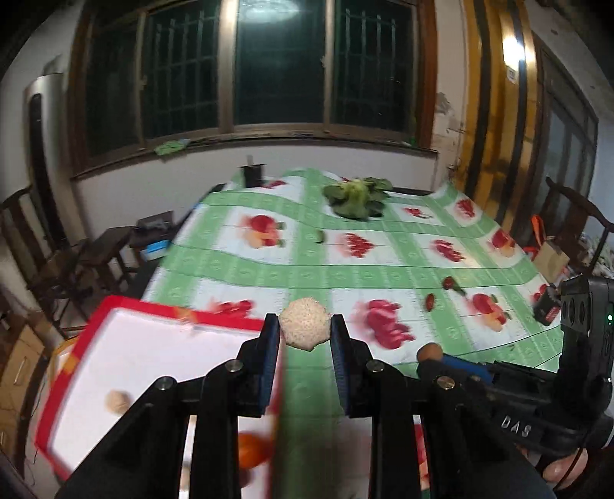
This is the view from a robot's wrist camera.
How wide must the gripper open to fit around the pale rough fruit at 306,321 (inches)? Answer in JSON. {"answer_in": 1.0}
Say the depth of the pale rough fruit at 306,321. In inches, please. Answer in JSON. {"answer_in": 4.4}
